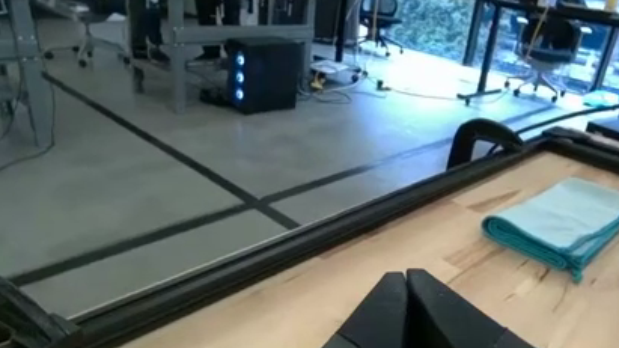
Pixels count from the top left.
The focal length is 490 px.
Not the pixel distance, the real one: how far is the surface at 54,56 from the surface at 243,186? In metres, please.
2.972 metres

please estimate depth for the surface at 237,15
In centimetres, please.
368.8 centimetres

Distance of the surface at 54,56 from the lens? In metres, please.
4.496 metres

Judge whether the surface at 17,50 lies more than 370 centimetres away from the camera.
no

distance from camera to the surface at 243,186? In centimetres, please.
243.9 centimetres

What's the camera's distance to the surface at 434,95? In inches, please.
177.2 inches

